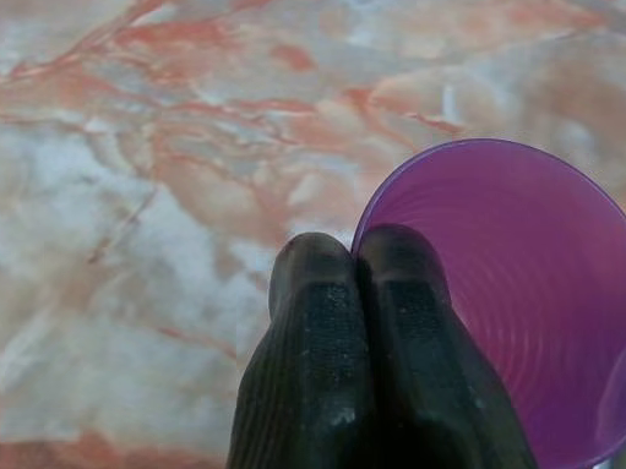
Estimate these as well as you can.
Input: Tell me how far into the scene the cup at x=535, y=305 sits, measured from the camera. Reply in plain English.
Output: It's 0.14 m away.
Input: Tell me how far into the scene the surface at x=277, y=157 sits, measured from the camera. Reply in plain English.
Output: It's 0.24 m away.
Input: Tell me how far into the scene the surface at x=287, y=196 sits, measured from the camera. Reply in plain English.
Output: It's 0.23 m away.
Input: Tell me how far into the scene the surface at x=488, y=289 sits, measured from the camera. Reply in plain English.
Output: It's 0.15 m away.
Input: Tell me how far into the scene the surface at x=539, y=126 sits, measured from the camera. Reply in plain English.
Output: It's 0.28 m away.
